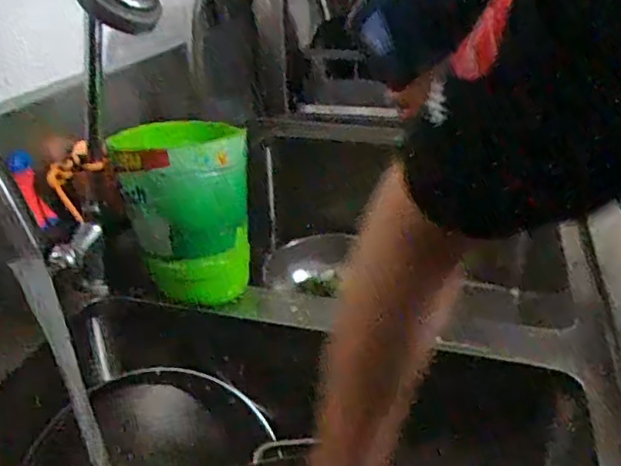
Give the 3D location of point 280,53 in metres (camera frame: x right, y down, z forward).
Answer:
(-0.056, -0.336, 1.125)

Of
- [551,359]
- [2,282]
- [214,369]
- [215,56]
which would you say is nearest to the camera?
[2,282]

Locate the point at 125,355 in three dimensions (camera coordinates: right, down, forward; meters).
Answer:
(-0.197, 0.130, 0.638)

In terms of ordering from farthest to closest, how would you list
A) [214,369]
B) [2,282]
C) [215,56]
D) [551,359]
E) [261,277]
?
[261,277]
[215,56]
[214,369]
[551,359]
[2,282]

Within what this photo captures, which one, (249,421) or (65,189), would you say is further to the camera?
(249,421)

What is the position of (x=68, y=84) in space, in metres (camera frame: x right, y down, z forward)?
(-0.256, -0.157, 0.636)

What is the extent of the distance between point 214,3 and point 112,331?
484mm

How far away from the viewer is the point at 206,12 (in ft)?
2.766

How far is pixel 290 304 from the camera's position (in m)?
0.631

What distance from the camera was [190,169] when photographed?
1.888ft

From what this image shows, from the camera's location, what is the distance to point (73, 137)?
0.670 meters

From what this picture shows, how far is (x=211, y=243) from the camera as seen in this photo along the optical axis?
601 millimetres

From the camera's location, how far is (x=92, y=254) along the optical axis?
61.6cm

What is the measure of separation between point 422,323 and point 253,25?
61.7cm

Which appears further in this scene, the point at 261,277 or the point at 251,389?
the point at 261,277

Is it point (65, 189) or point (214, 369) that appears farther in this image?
point (214, 369)

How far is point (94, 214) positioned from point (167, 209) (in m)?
0.094

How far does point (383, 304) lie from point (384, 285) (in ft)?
0.065

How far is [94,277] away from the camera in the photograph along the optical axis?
0.628m

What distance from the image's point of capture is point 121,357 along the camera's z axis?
636mm

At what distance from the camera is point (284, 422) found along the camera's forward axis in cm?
67.7

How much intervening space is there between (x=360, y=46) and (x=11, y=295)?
889mm

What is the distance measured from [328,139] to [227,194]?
53.8cm
